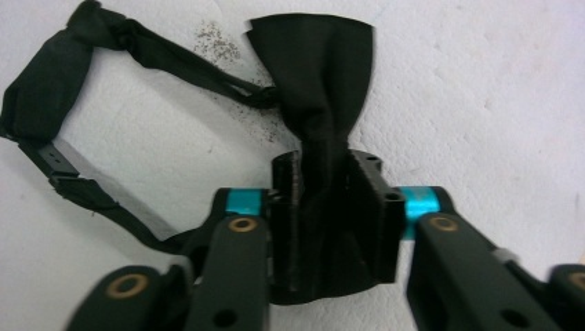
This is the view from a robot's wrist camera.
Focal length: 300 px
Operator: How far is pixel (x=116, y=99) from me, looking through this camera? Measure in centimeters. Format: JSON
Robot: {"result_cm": 11.3}
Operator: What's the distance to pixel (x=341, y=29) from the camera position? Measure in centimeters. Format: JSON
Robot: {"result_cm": 9.0}
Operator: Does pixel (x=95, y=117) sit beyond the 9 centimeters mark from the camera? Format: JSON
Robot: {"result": true}
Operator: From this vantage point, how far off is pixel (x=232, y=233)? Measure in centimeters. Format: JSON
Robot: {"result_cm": 6.5}
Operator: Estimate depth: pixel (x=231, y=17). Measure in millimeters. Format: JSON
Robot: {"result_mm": 120}
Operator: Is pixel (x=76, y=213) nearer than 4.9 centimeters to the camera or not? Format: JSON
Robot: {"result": false}
